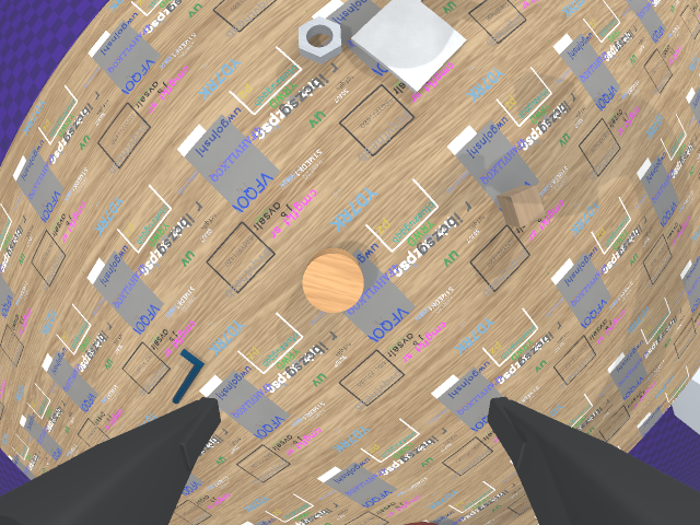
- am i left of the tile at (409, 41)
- Yep.
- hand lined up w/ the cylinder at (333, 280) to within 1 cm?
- Nope.
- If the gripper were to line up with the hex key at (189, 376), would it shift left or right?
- Left, I think.
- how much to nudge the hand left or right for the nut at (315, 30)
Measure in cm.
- It's 3.0 cm left.
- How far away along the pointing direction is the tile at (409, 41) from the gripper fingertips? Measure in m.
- 0.171 m ahead.
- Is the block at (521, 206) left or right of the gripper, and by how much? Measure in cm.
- Probably 13.1 cm right.
